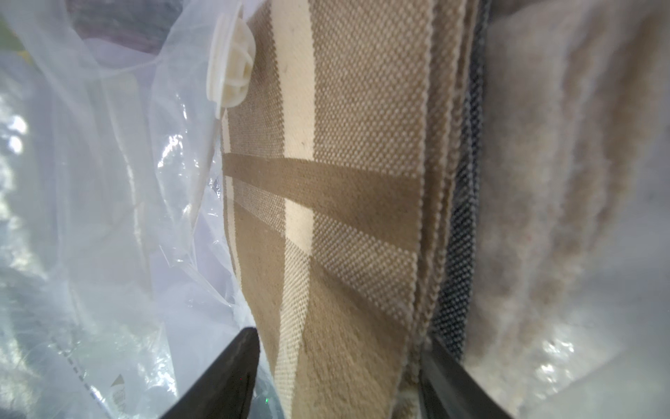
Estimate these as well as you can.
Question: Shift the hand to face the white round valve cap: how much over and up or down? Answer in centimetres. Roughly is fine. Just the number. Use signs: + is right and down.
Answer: (-6, -10)

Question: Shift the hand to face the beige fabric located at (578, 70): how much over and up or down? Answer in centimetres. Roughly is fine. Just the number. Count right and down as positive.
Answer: (+7, -9)

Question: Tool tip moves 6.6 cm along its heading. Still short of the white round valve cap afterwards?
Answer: yep

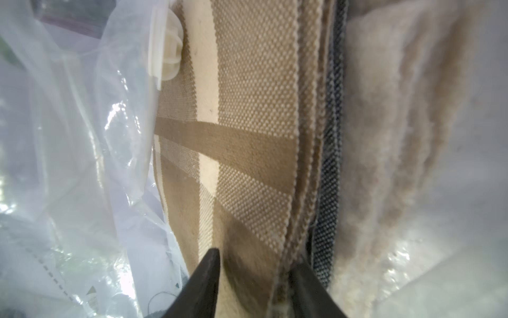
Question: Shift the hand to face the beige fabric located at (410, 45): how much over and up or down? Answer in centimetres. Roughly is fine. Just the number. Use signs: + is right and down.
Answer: (+5, -9)

